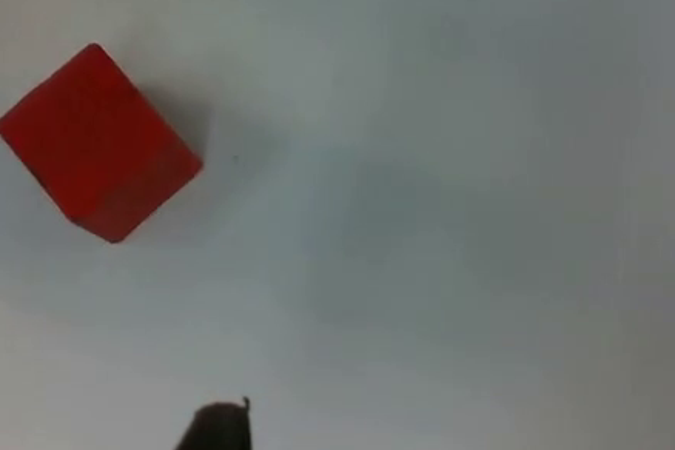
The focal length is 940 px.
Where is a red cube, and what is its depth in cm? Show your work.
Position in the image: (88, 136)
Endpoints: (42, 84), (154, 211)
Span in the image = √((154 − 42)² + (211 − 84)²) = 169 px
Actual span ≈ 6.5 cm
Depth = focal length × actual span / span in the image = 940 × 6.5 / 169 = 36.2 cm
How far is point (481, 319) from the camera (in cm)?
35.2
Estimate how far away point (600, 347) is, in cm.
34.5
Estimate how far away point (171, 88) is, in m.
0.388
